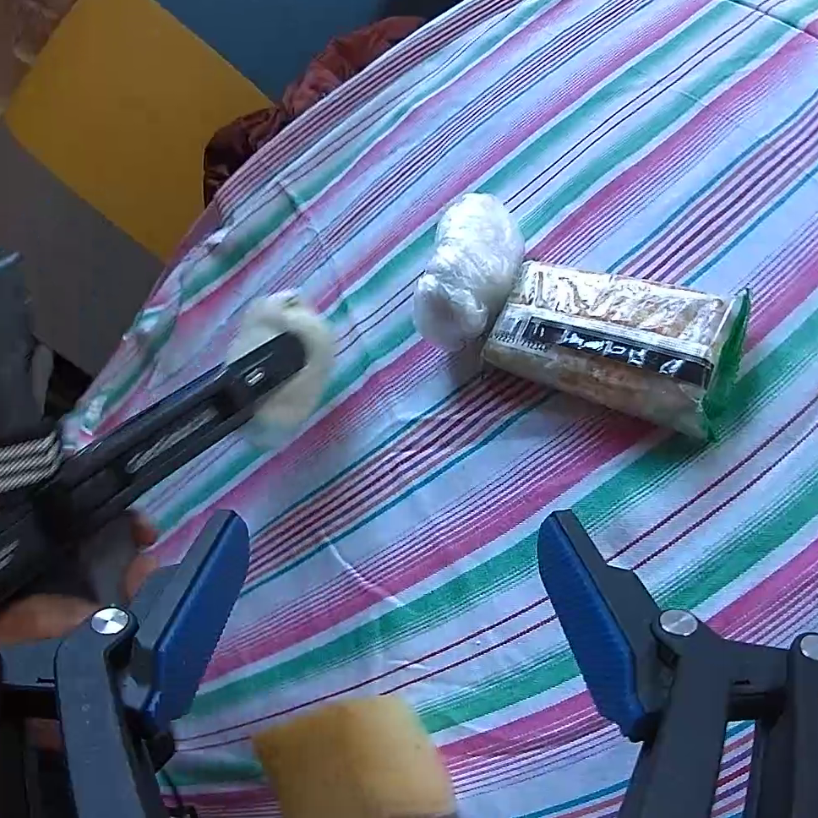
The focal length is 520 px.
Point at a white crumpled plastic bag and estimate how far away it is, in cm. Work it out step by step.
Position in the image: (469, 271)
Opposite edges: (428, 259), (511, 287)
Apparent size = √((511 - 428)² + (287 - 259)²) = 88 px
Actual size ≈ 3.8 cm
Depth = focal length × actual size / apparent size = 520 × 3.8 / 88 = 22.5 cm
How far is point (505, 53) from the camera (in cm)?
32.1
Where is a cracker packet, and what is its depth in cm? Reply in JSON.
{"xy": [615, 346], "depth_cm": 17.4}
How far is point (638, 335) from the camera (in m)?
0.170
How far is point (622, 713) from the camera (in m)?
0.059
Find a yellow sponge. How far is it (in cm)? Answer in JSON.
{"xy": [357, 770], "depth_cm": 14.4}
